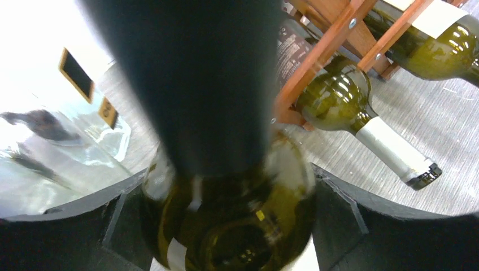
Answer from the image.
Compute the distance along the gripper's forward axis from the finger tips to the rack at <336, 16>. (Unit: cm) 10.8 centimeters
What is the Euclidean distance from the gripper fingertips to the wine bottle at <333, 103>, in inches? 5.2 inches
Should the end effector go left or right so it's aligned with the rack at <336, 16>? right
